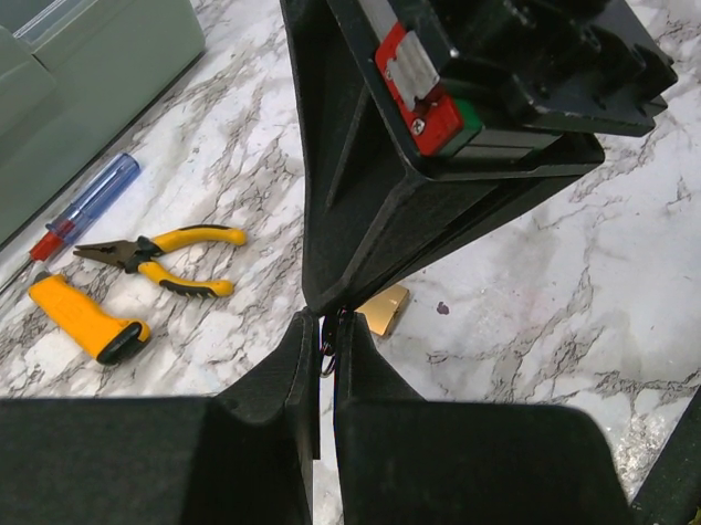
How far away does the surface at 75,274 sit from the point where this was shot? Round it.
Roughly 14 inches
What's the range from the camera to the surface at 274,291? Round it.
Roughly 13 inches
how far apart the surface at 274,291 and the surface at 75,274
Round it.
Roughly 7 inches
At what distance from the camera does the surface at 252,294 appear? Round it.
Roughly 13 inches
In three-dimensional space, how far apart are the surface at 138,390 and the surface at 439,336? Round it.
Roughly 8 inches
Is the surface at 138,390 at a shallower depth than the surface at 485,480? Return a boolean.
False
